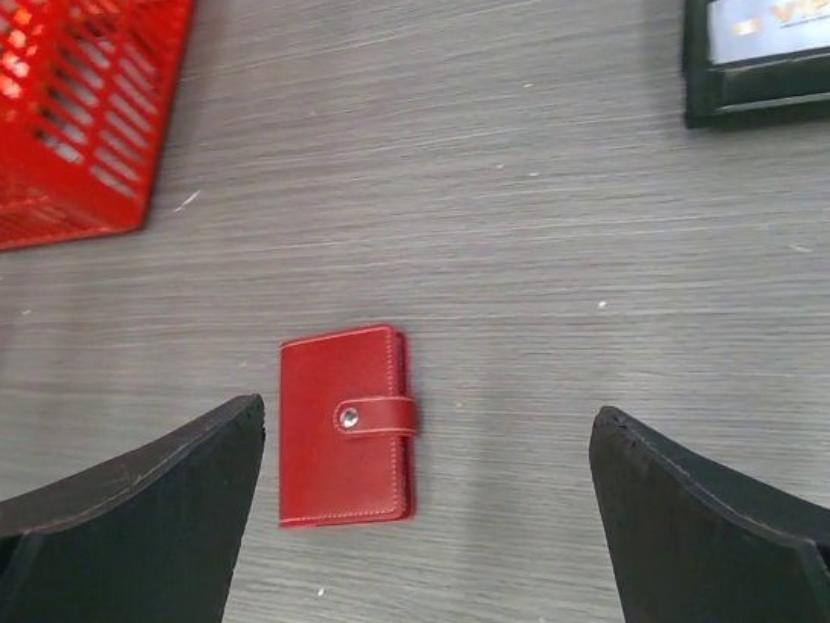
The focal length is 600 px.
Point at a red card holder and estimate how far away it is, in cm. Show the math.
Position in the image: (348, 416)
Edge pixels: (348, 330), (348, 522)
Apparent size = 522 − 330 = 192 px
True size ≈ 10.2 cm
Depth = focal length × true size / apparent size = 600 × 10.2 / 192 = 31.9 cm
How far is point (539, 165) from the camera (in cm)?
34.5
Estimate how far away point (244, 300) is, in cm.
38.8
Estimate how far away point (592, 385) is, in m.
0.296
